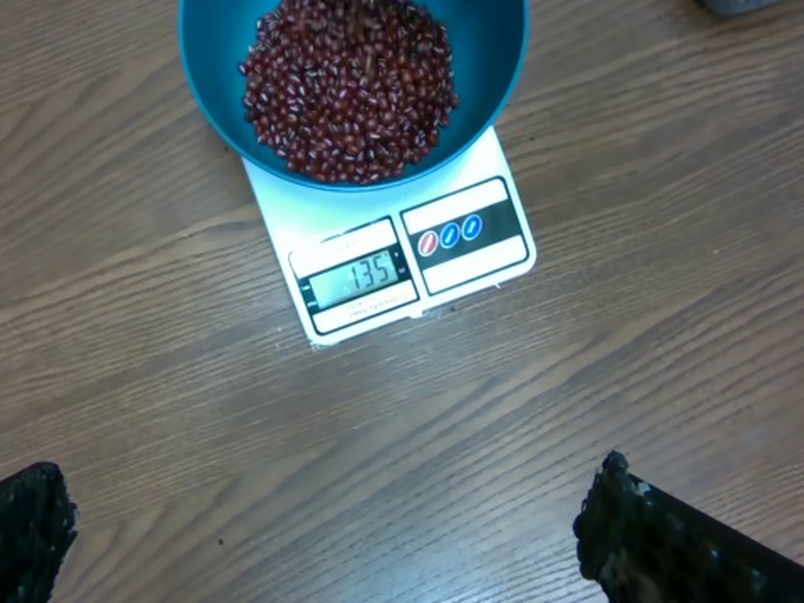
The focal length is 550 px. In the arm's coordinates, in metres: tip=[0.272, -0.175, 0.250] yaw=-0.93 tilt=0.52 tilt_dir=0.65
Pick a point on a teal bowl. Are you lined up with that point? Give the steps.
Teal bowl: at (486, 24)
Spot straight below the gripper: (338, 382)
Offset right in the image ≈ 0.079 m
Offset up in the image ≈ 0.198 m
Image right, in the arm's axes = (cos(yaw), sin(yaw)) = (cos(-0.93), sin(-0.93)) = (0.598, -0.802)
Image up, in the arm's axes = (-sin(yaw), cos(yaw)) = (0.802, 0.598)
Move = offset right × image right + offset up × image up = 0.079 × (0.598, -0.802) + 0.198 × (0.802, 0.598) = (0.206, 0.055) m
Goal = tip + move = (0.272, -0.175) + (0.206, 0.055) = (0.478, -0.120) m
Distance to move = √(0.206² + 0.055²) = 0.213 m
Lined up (within 0.02 m)? 0.213 ≥ 0.02, so no
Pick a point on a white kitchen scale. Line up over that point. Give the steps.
White kitchen scale: at (392, 250)
Spot straight below the gripper: (338, 382)
Offset right in the image ≈ 0.033 m
Offset up in the image ≈ 0.083 m
Image right, in the arm's axes = (cos(yaw), sin(yaw)) = (cos(-0.93), sin(-0.93)) = (0.598, -0.802)
Image up, in the arm's axes = (-sin(yaw), cos(yaw)) = (0.802, 0.598)
Move = offset right × image right + offset up × image up = 0.033 × (0.598, -0.802) + 0.083 × (0.802, 0.598) = (0.086, 0.023) m
Goal = tip + move = (0.272, -0.175) + (0.086, 0.023) = (0.358, -0.152) m
Distance to move = √(0.086² + 0.023²) = 0.089 m
Lined up already (within 0.02 m)? 0.089 ≥ 0.02, so no
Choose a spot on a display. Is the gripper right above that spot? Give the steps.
Display: at (365, 275)
Spot straight below the gripper: (338, 382)
Offset right in the image ≈ 0.017 m
Offset up in the image ≈ 0.067 m
Image right, in the arm's axes = (cos(yaw), sin(yaw)) = (cos(-0.93), sin(-0.93)) = (0.598, -0.802)
Image up, in the arm's axes = (-sin(yaw), cos(yaw)) = (0.802, 0.598)
Move = offset right × image right + offset up × image up = 0.017 × (0.598, -0.802) + 0.067 × (0.802, 0.598) = (0.064, 0.026) m
Goal = tip + move = (0.272, -0.175) + (0.064, 0.026) = (0.336, -0.149) m
Distance to move = √(0.064² + 0.026²) = 0.069 m
Lined up (within 0.02 m)? 0.069 ≥ 0.02, so no
